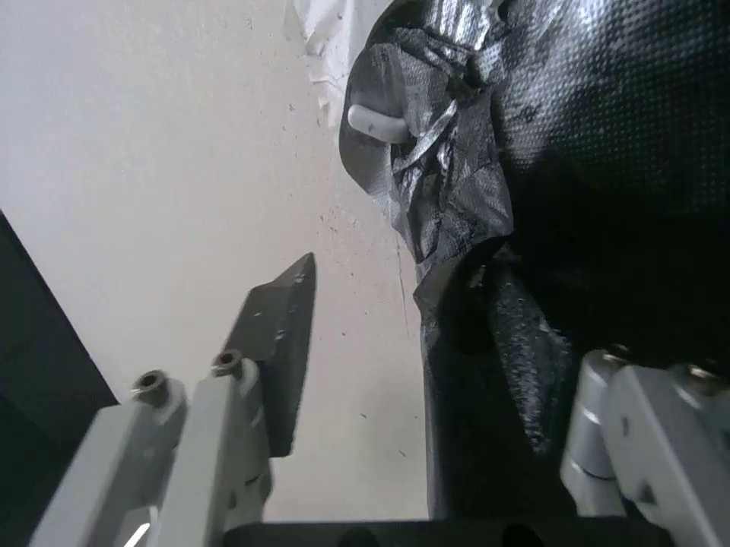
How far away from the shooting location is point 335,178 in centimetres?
18.7

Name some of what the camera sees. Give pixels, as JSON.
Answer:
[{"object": "white hook", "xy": [376, 125]}]

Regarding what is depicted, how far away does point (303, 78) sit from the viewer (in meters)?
0.165

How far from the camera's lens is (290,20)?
0.155 meters

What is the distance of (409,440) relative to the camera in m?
0.269
